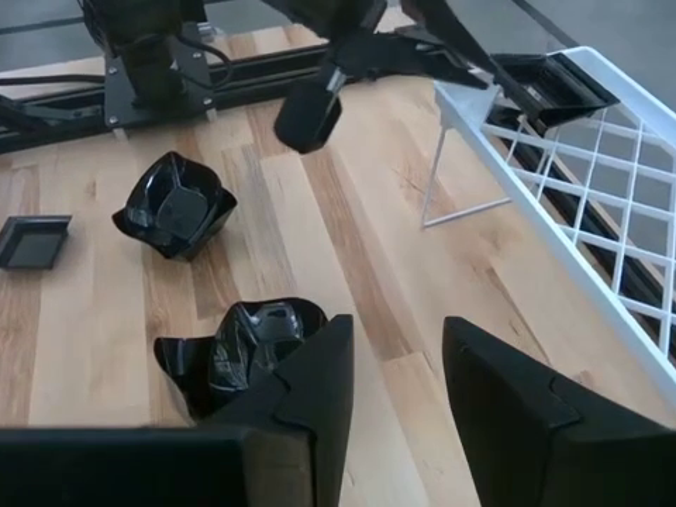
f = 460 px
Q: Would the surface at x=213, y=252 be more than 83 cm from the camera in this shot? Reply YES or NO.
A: NO
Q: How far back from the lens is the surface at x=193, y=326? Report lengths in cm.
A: 39.1
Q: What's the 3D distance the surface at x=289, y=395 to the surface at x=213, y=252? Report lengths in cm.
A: 38.8
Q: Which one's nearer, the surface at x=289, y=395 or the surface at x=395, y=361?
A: surface at x=289, y=395
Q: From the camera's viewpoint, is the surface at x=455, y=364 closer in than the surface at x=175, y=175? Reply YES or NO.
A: YES
